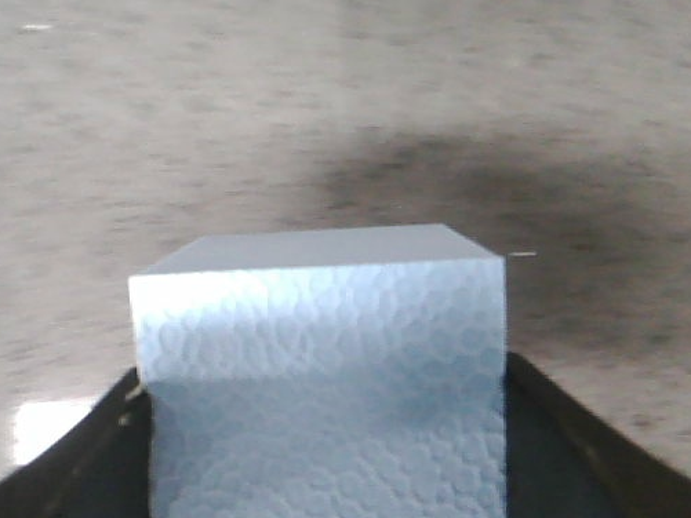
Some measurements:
**When you look at this photo, can you tell me which of the two, the surface at (493, 436) or the surface at (6, 274), is positioned farther away from the camera that took it?**
As for the surface at (493, 436) and the surface at (6, 274), the farther away is the surface at (6, 274).

**Can you measure the surface at (166, 42) to the surface at (461, 194)?**
From the surface at (166, 42) to the surface at (461, 194) it is 113 mm.

**What distance separates the surface at (527, 112) from the camera?**
From the lens, the surface at (527, 112) is about 227 mm away.

**distance from camera to the surface at (200, 14)?**
From the lens, the surface at (200, 14) is about 227 mm away.

**Next, the distance between the surface at (493, 436) and the surface at (606, 174).**
The surface at (606, 174) lies at a distance from the surface at (493, 436) of about 147 mm.

**how far away is the surface at (166, 42) from the camera in this shot**
Measured from the camera, the surface at (166, 42) is 227 mm away.

